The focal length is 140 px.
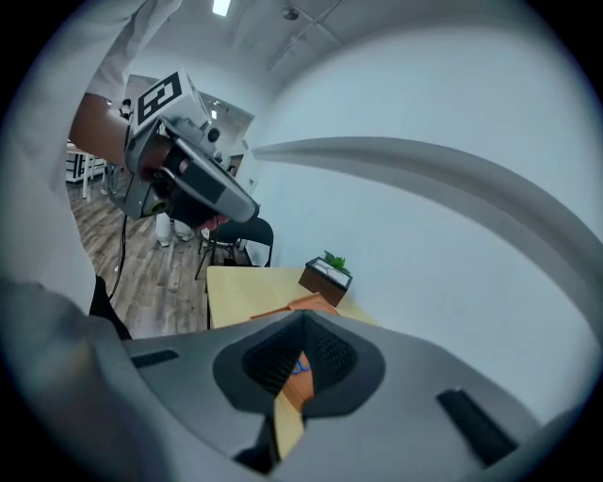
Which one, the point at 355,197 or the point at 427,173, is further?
the point at 355,197

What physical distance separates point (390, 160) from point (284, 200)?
100.7 centimetres

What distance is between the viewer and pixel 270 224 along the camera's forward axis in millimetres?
1531

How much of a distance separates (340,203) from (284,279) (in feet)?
1.869

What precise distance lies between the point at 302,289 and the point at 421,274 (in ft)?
1.714

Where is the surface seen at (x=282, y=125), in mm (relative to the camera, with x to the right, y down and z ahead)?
(-250, -1411, 1471)

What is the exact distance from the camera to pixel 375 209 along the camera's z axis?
68.9cm

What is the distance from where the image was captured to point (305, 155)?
1.258 meters

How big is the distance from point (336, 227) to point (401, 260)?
1.374 feet

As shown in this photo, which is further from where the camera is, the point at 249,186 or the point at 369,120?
the point at 249,186

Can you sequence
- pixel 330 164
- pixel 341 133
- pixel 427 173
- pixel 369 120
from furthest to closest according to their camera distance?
1. pixel 330 164
2. pixel 341 133
3. pixel 369 120
4. pixel 427 173

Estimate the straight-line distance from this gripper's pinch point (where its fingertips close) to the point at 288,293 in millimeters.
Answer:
494

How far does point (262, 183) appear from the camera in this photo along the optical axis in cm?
195.9

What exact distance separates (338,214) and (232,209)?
80.4 cm

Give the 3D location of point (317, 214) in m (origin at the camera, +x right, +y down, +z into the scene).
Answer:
(0.111, -0.183, 1.002)

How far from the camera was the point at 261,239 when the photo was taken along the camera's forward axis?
1.115 meters

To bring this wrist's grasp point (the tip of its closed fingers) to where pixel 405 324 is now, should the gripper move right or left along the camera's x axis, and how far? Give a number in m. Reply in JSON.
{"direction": "right", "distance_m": 0.452}

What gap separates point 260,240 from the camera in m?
1.114

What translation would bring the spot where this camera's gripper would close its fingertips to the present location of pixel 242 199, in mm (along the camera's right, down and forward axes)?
(-51, -93, 24)

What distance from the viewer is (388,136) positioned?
502 millimetres

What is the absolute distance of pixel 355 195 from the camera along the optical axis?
793mm

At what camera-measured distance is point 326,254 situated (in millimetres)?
861

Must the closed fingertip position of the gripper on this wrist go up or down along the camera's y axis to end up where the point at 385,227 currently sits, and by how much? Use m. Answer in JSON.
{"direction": "up", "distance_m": 0.114}

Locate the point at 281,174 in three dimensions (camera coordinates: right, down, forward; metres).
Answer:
(-0.247, -0.759, 1.559)

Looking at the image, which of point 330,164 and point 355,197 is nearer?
point 355,197

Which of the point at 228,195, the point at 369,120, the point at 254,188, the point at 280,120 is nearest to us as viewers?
the point at 228,195

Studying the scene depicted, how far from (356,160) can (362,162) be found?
0.051m
